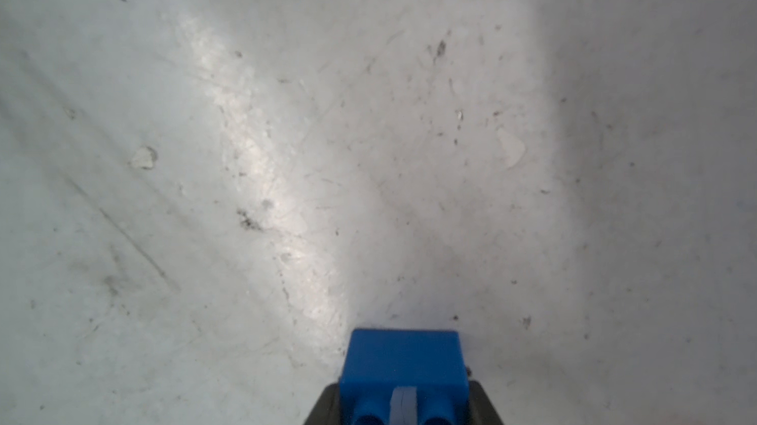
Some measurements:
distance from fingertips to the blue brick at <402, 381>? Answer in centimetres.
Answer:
1.6 cm
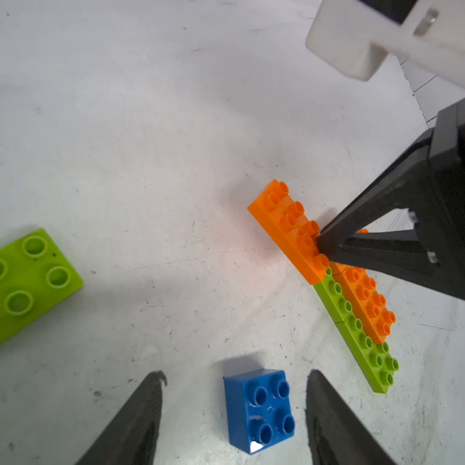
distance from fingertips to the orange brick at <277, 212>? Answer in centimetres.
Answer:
10.2 cm
